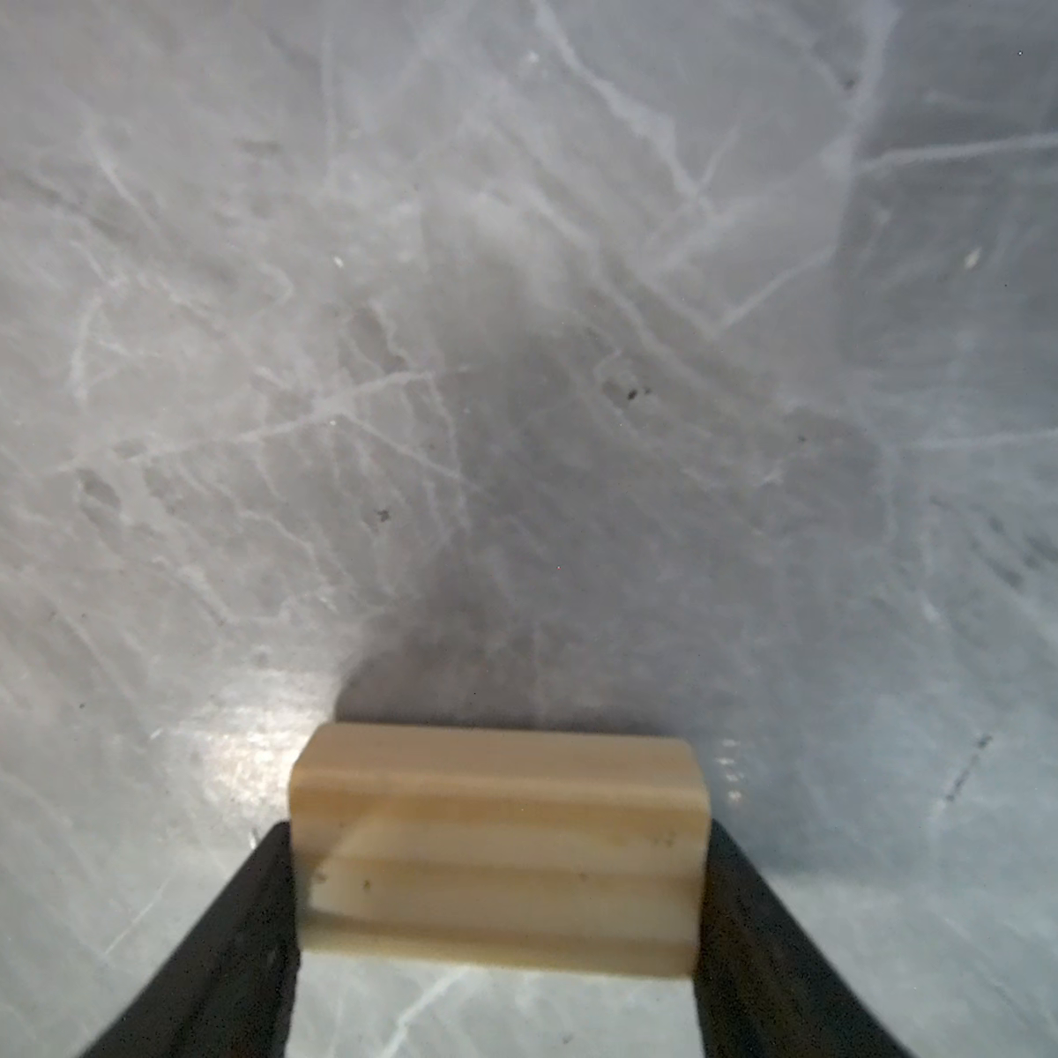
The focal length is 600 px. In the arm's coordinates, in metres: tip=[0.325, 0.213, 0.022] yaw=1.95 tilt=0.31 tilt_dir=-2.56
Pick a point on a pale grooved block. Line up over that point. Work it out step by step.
Pale grooved block: at (476, 846)
Going straight down, the gripper lands at: (488, 852)
Error right in the picture ~ -0.001 m
Error up in the picture ~ 0.008 m
Picture right, in the arm's axes = (cos(yaw), sin(yaw)) = (cos(1.95), sin(1.95)) = (-0.370, 0.929)
Picture up, in the arm's axes = (-sin(yaw), cos(yaw)) = (-0.929, -0.370)
Move = error right * picture right + error up * picture up = -0.001 * (-0.370, 0.929) + 0.008 * (-0.929, -0.370) = (-0.007, -0.004) m
New position = tip + move = (0.325, 0.213) + (-0.007, -0.004) = (0.318, 0.209) m
Length of the move = sqrt((-0.007)**2 + (-0.004)**2) = 0.008 m
Already lined up (within 0.02 m)? 0.008 < 0.02, so yes
